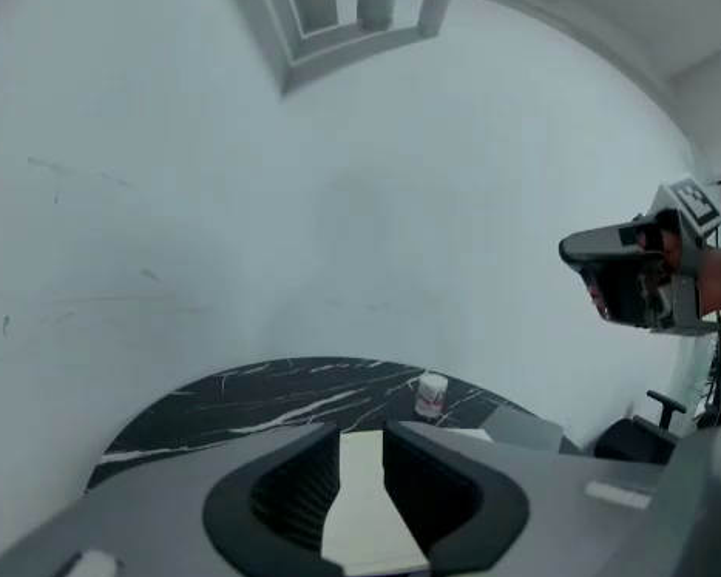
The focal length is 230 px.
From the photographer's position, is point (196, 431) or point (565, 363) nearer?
point (196, 431)

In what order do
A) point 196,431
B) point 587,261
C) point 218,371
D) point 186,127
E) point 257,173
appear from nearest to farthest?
point 587,261
point 196,431
point 186,127
point 218,371
point 257,173

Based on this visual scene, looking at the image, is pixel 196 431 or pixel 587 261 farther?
pixel 196 431

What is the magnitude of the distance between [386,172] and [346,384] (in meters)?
0.651

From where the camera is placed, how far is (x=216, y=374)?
509 millimetres

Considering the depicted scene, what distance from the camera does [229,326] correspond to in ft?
2.065

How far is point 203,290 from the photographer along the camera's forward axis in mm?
506

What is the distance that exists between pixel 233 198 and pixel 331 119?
0.430 m

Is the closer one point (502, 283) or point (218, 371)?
point (218, 371)

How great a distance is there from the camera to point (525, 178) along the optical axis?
2.274 feet

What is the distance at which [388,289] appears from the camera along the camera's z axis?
0.722 meters

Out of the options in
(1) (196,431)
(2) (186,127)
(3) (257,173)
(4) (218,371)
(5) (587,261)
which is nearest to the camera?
(5) (587,261)

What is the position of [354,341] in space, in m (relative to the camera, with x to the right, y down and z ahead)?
(-0.021, 0.170, 0.728)

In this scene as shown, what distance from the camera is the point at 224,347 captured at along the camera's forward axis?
0.599 meters

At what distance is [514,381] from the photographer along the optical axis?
705 millimetres

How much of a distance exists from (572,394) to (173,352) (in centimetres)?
134.1

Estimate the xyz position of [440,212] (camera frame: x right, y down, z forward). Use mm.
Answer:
(255, -249, 711)

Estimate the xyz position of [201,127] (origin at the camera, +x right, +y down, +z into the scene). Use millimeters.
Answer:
(-343, -355, 402)

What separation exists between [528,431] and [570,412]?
0.711 m

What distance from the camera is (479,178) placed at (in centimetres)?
70.2

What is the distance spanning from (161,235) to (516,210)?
38.62 inches

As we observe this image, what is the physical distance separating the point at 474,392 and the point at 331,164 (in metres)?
0.817

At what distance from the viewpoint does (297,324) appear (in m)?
0.731
